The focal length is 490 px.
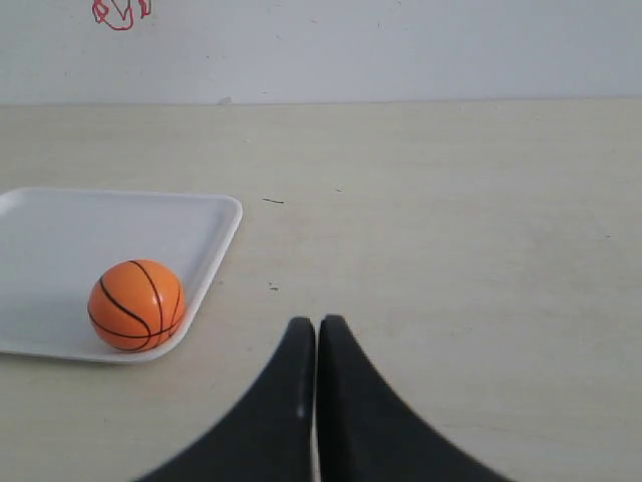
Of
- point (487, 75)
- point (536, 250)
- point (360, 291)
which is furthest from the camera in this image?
point (487, 75)

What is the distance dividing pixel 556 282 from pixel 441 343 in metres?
0.108

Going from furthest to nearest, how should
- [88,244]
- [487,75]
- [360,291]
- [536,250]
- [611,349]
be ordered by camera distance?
[487,75] > [88,244] > [536,250] > [360,291] > [611,349]

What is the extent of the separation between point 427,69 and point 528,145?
0.167m

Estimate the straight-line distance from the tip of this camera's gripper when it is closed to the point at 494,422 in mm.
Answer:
209

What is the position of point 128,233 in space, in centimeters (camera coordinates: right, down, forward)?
(-17.4, 1.1, 45.3)

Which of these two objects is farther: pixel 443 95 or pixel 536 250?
pixel 443 95

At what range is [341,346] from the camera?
100 millimetres

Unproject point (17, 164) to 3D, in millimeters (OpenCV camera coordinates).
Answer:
(-352, -66, 582)

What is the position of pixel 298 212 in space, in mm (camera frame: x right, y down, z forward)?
(-20, -8, 466)

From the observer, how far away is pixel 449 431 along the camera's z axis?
11.09 inches

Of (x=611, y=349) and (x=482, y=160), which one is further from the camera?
(x=482, y=160)

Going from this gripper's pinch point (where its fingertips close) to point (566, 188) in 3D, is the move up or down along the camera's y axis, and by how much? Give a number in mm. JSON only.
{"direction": "up", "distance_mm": 63}

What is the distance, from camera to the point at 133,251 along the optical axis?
1.415 feet

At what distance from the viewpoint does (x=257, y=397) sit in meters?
0.081

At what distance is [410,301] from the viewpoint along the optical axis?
36.4 centimetres

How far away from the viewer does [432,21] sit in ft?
1.955

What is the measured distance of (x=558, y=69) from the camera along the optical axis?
24.11 inches

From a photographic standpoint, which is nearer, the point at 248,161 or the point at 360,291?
the point at 360,291

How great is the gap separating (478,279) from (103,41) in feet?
1.870

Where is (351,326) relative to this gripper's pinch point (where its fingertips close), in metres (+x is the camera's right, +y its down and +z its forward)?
(0.023, 0.043, 0.228)

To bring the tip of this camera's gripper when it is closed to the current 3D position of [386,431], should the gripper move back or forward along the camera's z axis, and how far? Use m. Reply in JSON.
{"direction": "back", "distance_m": 0.049}

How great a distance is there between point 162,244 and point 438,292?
9.44 inches

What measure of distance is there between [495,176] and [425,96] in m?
0.201

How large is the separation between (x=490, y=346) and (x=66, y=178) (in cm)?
46.6

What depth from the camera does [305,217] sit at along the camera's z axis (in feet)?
1.508

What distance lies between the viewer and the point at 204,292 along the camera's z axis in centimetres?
37.9
